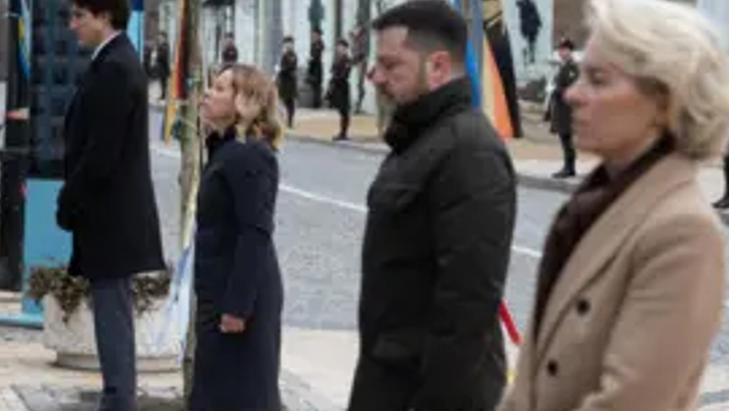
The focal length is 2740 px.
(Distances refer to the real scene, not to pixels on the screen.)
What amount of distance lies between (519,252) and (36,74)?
11011 mm

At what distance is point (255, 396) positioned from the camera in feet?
33.4

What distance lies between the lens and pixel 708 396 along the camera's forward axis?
15.9 m

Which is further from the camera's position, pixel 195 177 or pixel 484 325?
pixel 195 177

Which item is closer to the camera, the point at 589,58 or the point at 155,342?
the point at 589,58

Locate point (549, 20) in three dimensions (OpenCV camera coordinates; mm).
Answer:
(4400, -4410, 65752)

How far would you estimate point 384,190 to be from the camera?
693 cm

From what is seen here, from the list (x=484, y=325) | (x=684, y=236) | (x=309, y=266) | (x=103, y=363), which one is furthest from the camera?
(x=309, y=266)

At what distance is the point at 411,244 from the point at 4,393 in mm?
7596

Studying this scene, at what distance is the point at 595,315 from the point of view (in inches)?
189

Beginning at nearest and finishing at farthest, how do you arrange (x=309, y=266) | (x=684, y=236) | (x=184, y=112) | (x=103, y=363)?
(x=684, y=236), (x=103, y=363), (x=184, y=112), (x=309, y=266)

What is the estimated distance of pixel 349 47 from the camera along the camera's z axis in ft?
189

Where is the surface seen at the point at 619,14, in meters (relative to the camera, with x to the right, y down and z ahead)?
(0.45, -0.34, 4.94)

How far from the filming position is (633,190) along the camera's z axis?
4852 mm

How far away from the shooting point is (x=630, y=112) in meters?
4.89

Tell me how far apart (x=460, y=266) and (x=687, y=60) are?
1.90 metres

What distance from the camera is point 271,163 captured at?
10.5m

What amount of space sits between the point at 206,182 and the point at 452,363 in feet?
13.1

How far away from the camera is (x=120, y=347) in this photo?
1196 cm

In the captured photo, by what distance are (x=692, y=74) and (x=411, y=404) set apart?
6.88 feet

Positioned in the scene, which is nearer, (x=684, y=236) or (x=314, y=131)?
(x=684, y=236)

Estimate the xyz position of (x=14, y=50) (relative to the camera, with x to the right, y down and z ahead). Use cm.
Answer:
(-250, -111, 1953)

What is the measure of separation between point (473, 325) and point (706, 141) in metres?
1.83
